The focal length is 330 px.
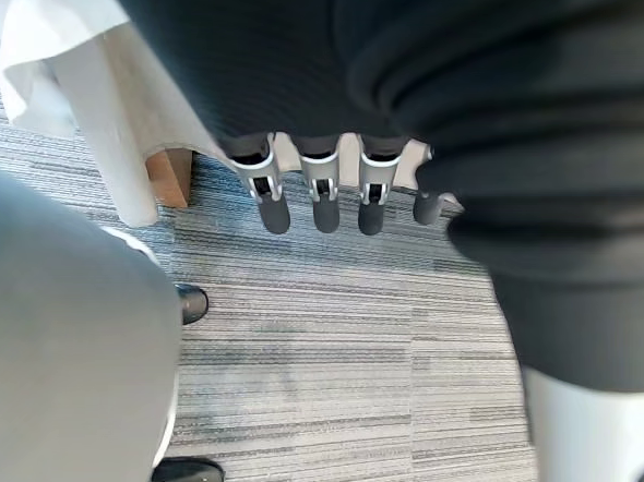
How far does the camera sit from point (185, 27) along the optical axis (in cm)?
6.6

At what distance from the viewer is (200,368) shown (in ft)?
1.781

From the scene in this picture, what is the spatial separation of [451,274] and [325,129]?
2.174 feet

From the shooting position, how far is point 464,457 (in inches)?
24.86

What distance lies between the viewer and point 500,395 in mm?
671

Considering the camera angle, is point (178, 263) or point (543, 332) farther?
point (178, 263)

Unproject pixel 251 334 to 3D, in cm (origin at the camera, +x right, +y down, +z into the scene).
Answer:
(-12.0, 16.0, 56.7)

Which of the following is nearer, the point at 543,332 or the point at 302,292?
the point at 543,332

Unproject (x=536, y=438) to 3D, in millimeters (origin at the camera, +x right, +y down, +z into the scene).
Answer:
(49, 45, 71)

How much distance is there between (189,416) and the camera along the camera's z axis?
0.531 meters

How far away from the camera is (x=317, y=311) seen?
0.599m

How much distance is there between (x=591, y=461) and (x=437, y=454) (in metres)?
0.689

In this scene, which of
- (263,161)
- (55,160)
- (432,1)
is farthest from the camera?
(55,160)

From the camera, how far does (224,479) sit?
20.85 inches

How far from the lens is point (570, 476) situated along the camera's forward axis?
0.065 meters

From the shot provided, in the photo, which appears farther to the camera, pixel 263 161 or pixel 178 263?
pixel 178 263

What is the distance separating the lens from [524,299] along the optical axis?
0.062m

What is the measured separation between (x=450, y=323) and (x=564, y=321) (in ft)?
2.177

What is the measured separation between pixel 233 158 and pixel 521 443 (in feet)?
2.782

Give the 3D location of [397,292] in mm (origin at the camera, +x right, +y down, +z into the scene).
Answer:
(150, 102, 641)

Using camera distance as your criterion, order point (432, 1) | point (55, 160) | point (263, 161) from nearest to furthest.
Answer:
point (432, 1) → point (263, 161) → point (55, 160)

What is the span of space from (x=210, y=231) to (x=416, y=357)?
1.480 ft

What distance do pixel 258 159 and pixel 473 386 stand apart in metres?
0.710
